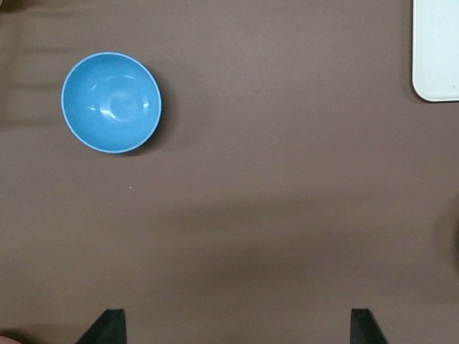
Does the round blue bowl at x=110, y=94 measure wider than 300 mm? Reply YES or NO. Answer: NO
Should the round blue bowl at x=110, y=94 be moved right or left so that it lands in the horizontal middle of the photo? Answer: right
